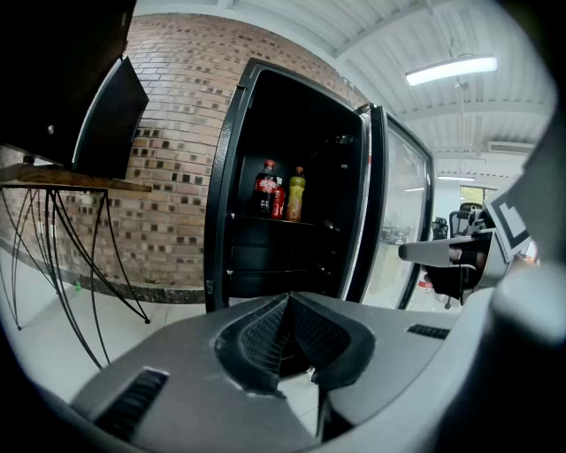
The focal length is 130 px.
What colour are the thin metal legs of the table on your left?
The table's thin legs are black.

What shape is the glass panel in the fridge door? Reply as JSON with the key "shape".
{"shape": "rectangular"}

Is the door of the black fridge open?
Yes, the fridge door is open.

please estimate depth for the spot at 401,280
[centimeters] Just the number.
42.7

